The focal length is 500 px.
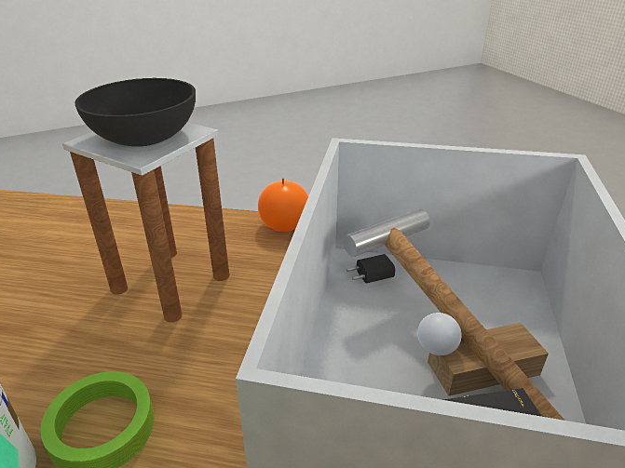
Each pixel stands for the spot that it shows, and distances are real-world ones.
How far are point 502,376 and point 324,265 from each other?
237mm

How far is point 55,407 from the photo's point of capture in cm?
47.1

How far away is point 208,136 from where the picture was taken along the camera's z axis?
1.818ft

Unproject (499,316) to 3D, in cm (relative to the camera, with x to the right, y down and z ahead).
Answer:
(22.5, 10.0, 61.3)

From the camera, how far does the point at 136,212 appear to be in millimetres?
819

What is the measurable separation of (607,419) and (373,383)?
0.208 meters

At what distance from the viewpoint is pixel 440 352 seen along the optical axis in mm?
498

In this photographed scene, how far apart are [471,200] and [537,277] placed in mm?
141

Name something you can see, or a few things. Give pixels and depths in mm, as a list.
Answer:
- ball (439,334): 492 mm
- bowl (136,103): 576 mm
- block (475,374): 506 mm
- plug (373,269): 655 mm

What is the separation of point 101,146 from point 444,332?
40.5cm

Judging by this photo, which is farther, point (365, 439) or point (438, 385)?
point (438, 385)

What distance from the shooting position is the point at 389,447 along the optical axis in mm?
329

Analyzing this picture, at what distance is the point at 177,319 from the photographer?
23.82 inches

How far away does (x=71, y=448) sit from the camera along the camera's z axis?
0.435 meters

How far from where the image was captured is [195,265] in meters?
0.699

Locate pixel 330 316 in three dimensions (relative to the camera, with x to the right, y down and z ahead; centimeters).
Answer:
(2.1, 10.1, 61.0)

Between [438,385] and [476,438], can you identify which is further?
[438,385]

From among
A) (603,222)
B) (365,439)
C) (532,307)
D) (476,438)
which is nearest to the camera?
(476,438)
